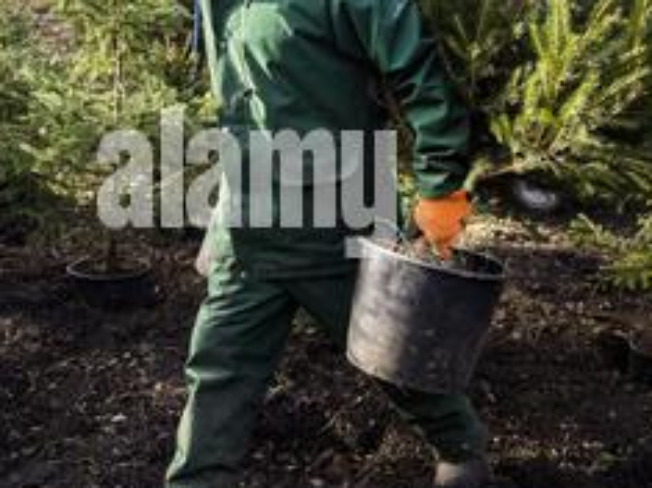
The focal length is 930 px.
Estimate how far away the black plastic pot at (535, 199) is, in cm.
334.4
